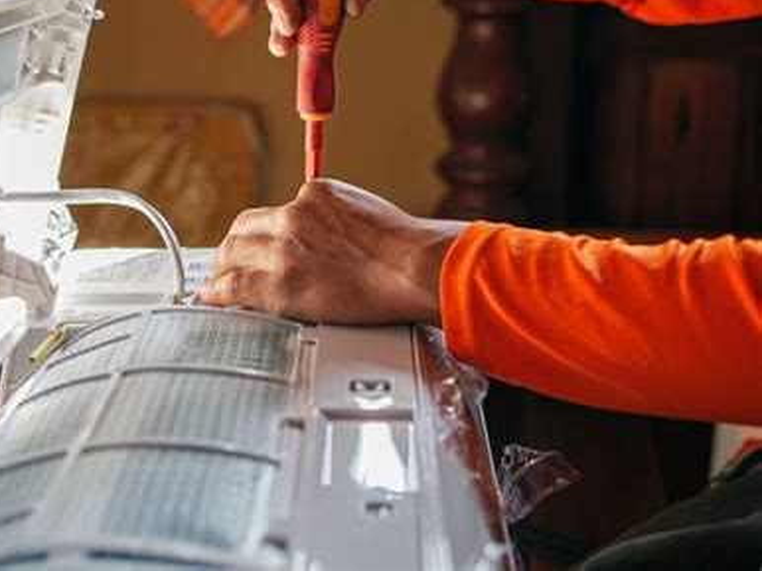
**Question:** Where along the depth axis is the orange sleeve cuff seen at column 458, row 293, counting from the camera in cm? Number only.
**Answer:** 122

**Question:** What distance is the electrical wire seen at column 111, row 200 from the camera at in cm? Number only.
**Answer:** 132

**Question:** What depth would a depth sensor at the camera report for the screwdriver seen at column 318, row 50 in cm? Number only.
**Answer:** 134

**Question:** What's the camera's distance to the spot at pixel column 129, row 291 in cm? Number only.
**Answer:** 141

